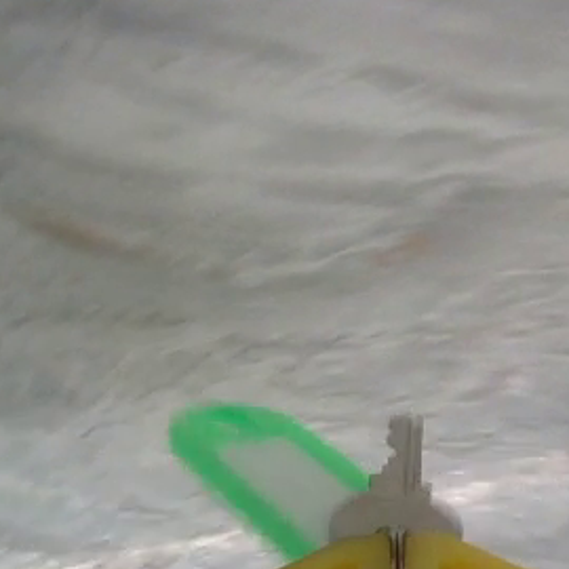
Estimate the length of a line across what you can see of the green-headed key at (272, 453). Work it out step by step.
Physical size ~ 2.1 cm
Endpoints: (228, 503), (300, 423)
Size in the image = sqrt((300 - 228)**2 + (503 - 423)**2) = 108 px
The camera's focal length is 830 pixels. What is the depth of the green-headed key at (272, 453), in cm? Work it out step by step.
Depth = focal length * physical size / size in the image = 830 * 2.1 / 108 = 16.1 cm
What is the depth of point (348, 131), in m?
0.159
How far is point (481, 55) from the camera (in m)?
0.166
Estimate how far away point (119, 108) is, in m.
0.147
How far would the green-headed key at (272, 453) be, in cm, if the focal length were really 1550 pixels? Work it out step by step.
Depth = focal length * physical size / size in the image = 1550 * 2.1 / 108 = 30.1 cm
